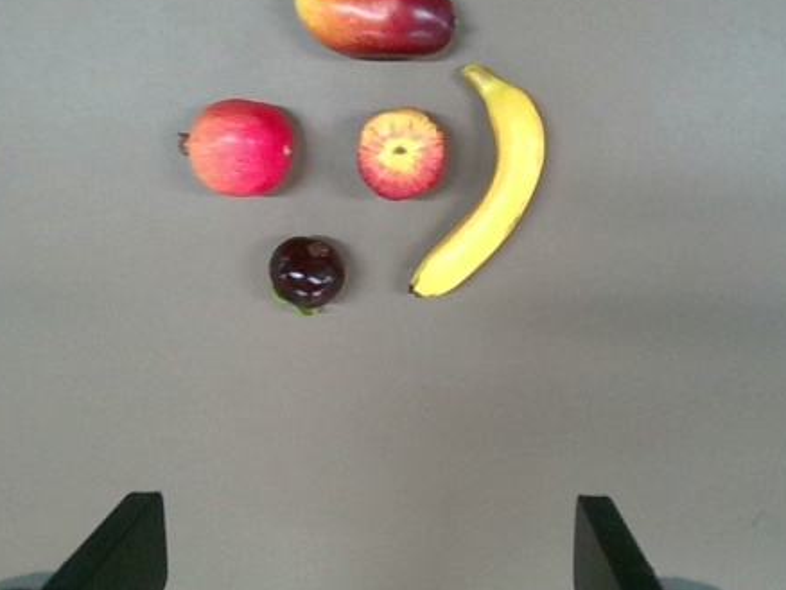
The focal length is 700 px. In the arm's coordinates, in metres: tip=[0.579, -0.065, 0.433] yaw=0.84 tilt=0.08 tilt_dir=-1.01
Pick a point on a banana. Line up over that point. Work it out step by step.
Banana: pixel (496, 190)
Where the gripper would land: (412, 257)
Gap right in the image ≈ 0.068 m
Gap up in the image ≈ 0.058 m
Image right, in the arm's axes = (cos(yaw), sin(yaw)) = (cos(0.84), sin(0.84)) = (0.667, 0.745)
Image up, in the arm's axes = (-sin(yaw), cos(yaw)) = (-0.745, 0.667)
Move = gap right × image right + gap up × image up = 0.068 × (0.667, 0.745) + 0.058 × (-0.745, 0.667) = (0.002, 0.089) m
Goal = tip + move = (0.579, -0.065) + (0.002, 0.089) = (0.581, 0.024) m
Distance to move = √(0.002² + 0.089²) = 0.089 m
Lined up before moving (within 0.02 m)? 0.089 ≥ 0.02, so no
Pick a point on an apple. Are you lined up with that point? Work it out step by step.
Apple: pixel (402, 155)
Where the gripper would land: (412, 257)
Gap right in the image ≈ -0.004 m
Gap up in the image ≈ 0.087 m
Image right, in the arm's axes = (cos(yaw), sin(yaw)) = (cos(0.84), sin(0.84)) = (0.667, 0.745)
Image up, in the arm's axes = (-sin(yaw), cos(yaw)) = (-0.745, 0.667)
Move = gap right × image right + gap up × image up = -0.004 × (0.667, 0.745) + 0.087 × (-0.745, 0.667) = (-0.067, 0.055) m
Goal = tip + move = (0.579, -0.065) + (-0.067, 0.055) = (0.512, -0.010) m
Distance to move = √((-0.067)² + 0.055²) = 0.087 m
Lined up (within 0.02 m)? 0.087 ≥ 0.02, so no
